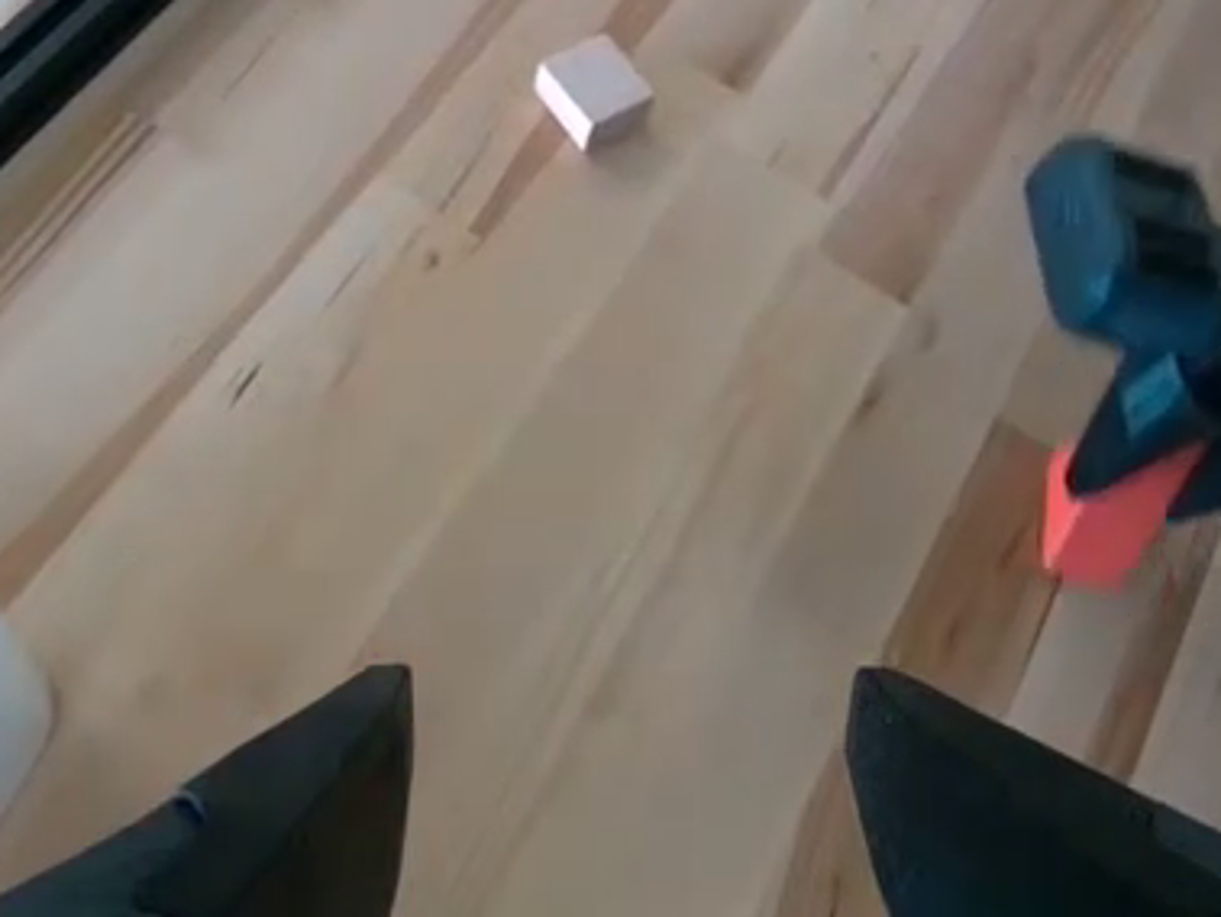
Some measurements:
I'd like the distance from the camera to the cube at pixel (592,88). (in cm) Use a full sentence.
The cube at pixel (592,88) lies at roughly 36.3 cm from the camera.
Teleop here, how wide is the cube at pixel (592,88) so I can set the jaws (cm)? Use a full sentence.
The cube at pixel (592,88) is roughly 3.1 cm across.
